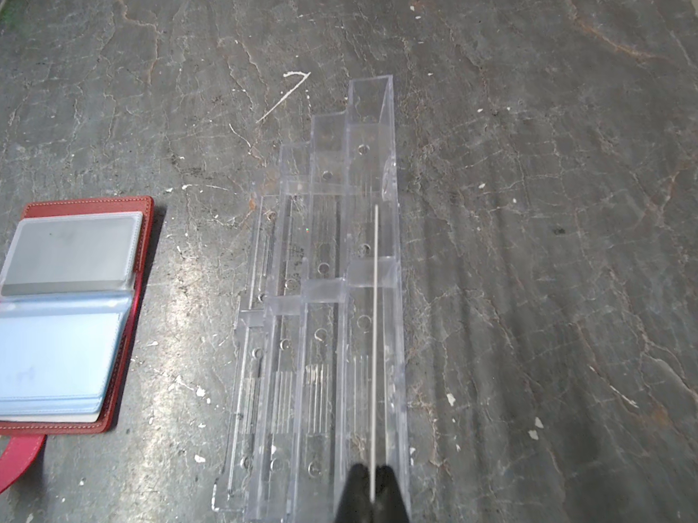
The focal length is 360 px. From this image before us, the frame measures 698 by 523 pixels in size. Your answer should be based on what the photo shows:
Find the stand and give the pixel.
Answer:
[320, 289]

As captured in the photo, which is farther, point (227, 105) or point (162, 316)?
point (227, 105)

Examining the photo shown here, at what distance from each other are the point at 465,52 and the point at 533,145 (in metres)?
0.113

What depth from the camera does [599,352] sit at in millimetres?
219

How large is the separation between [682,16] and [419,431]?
434mm

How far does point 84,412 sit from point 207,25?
1.129 feet

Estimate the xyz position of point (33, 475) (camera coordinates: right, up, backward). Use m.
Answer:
(-0.193, -0.124, -0.227)

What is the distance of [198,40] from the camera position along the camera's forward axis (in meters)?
0.371

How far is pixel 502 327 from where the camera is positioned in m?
0.231

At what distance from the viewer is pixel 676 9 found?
0.332 meters

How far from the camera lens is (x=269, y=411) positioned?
22.6 cm

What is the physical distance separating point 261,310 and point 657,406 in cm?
26.1

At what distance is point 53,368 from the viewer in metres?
0.243

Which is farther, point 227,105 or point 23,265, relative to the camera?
point 227,105

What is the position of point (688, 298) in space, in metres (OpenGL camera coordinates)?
(0.231, -0.023, -0.226)

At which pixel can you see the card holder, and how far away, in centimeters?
(28, 427), 23.3 centimeters

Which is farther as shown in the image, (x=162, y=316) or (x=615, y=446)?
(x=162, y=316)

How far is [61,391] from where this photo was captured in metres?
0.237

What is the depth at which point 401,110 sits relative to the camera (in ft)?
1.021
